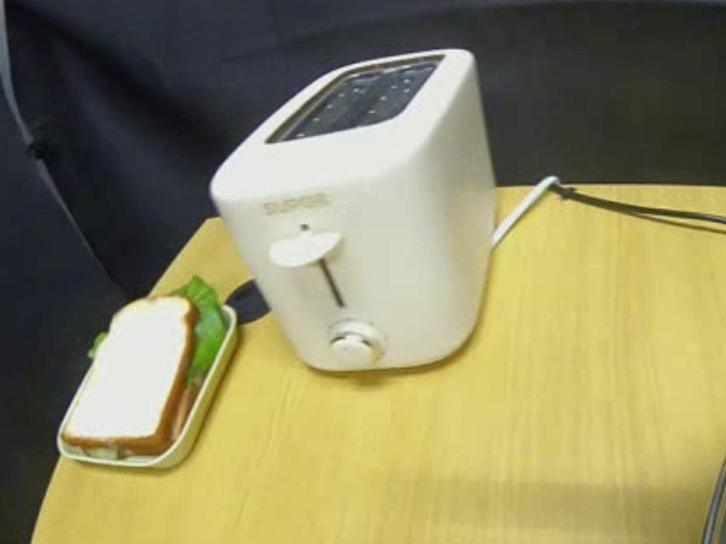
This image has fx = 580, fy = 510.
**How far does the camera sit from the wooden table at column 345, row 525? I need it in millimetres.**
272 mm

**distance the white toaster at column 371, row 211 and the spot at column 491, row 221
I need it in millimetres.**
178 mm

**is the white toaster at column 371, row 211 behind the small tray at column 195, row 417 depth-wise
Answer yes or no.**
No

